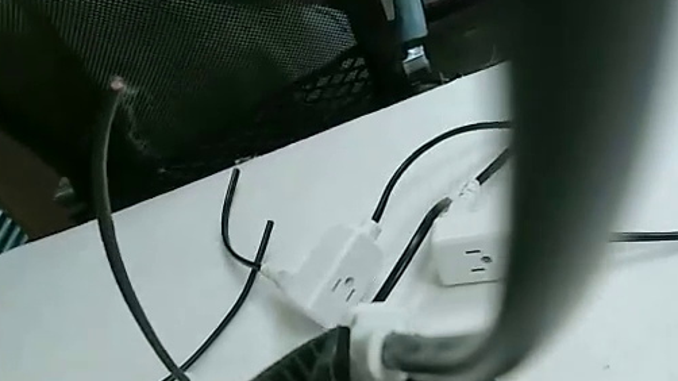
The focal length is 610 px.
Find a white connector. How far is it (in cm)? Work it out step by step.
Pixel: (341, 269)
Edge pixels: (298, 307), (376, 242)
Size in the image = √((376 - 298)² + (307 - 242)²) = 102 px
Real size ≈ 4.8 cm
Distance from the camera = focal length · real size / size in the image = 610 · 4.8 / 102 = 28.7 cm
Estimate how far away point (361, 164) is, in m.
0.387
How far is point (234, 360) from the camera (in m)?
0.309
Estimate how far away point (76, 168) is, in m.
0.732
